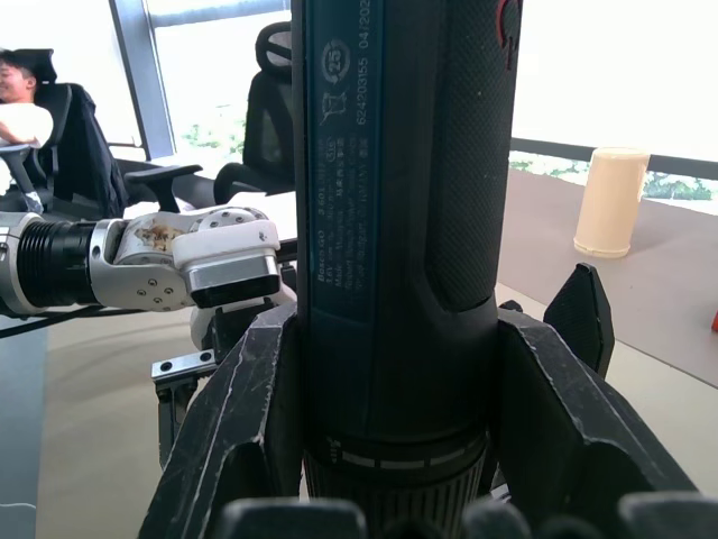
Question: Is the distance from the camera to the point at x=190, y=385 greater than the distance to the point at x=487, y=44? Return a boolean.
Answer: True

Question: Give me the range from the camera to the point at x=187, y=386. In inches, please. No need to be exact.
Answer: ~8 inches.

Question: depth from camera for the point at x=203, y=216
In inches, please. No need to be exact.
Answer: ~11 inches.

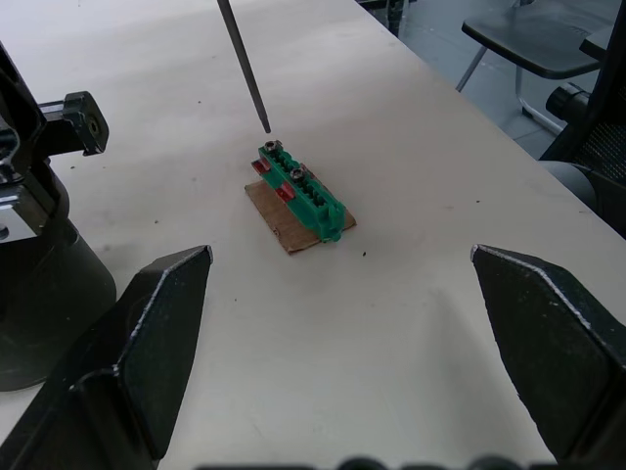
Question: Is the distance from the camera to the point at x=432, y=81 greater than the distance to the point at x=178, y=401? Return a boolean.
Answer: True

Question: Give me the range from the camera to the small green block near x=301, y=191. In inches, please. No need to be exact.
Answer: ~5 inches.

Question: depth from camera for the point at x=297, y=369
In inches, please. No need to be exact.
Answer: ~4 inches.

